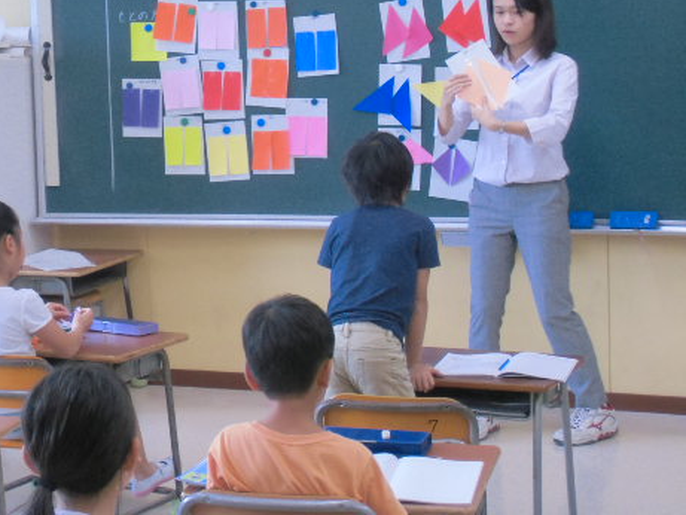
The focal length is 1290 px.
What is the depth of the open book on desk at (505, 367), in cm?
334.6
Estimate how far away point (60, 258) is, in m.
5.312
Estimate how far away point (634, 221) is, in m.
4.871
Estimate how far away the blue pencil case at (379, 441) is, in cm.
259.8
